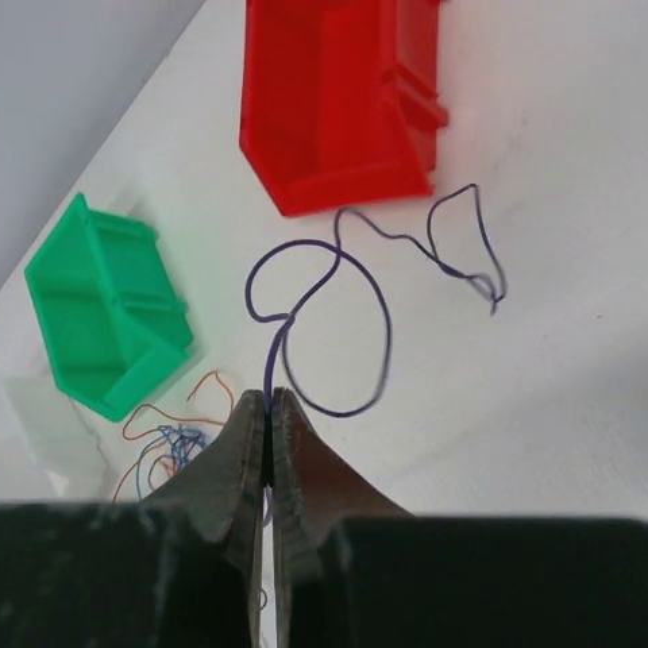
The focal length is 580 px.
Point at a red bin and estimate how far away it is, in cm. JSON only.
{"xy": [336, 110], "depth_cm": 44.4}
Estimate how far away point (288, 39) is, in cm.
43.4
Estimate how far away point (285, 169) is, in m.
0.413
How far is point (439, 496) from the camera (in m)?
0.376
